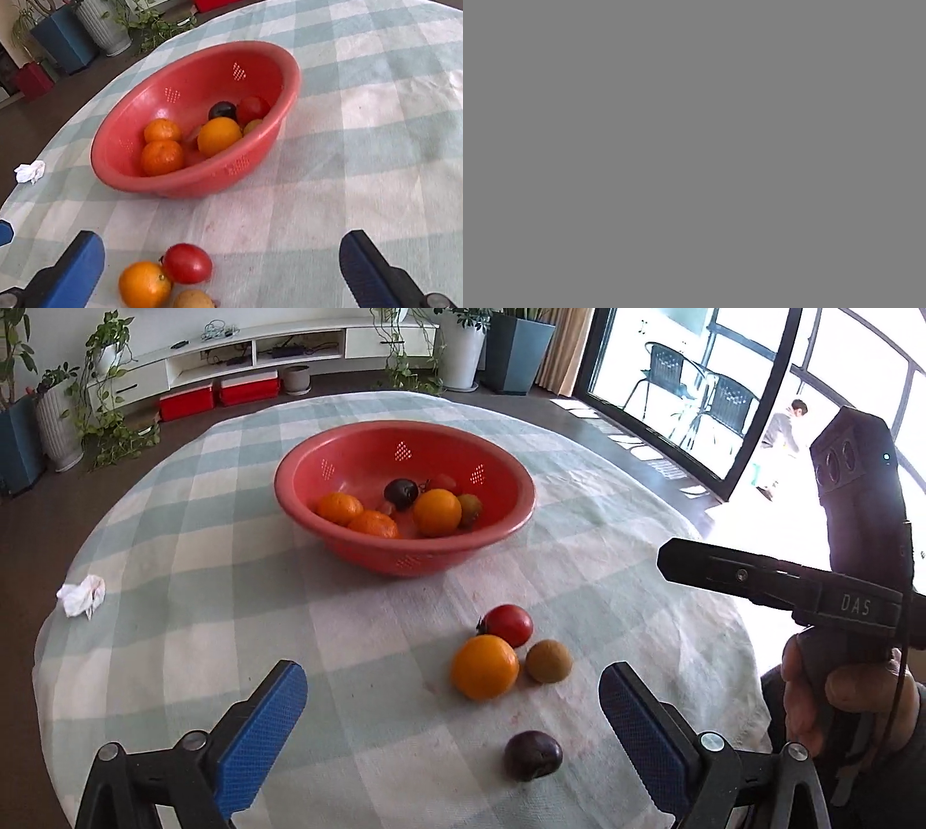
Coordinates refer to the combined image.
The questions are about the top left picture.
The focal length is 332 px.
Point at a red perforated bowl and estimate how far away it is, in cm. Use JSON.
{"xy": [166, 185], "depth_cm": 21.2}
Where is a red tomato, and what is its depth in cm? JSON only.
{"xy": [187, 263], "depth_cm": 20.3}
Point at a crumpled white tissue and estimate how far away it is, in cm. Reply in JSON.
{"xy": [29, 172], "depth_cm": 41.4}
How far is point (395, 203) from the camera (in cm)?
19.3
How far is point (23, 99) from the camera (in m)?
2.915
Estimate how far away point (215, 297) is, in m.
0.203
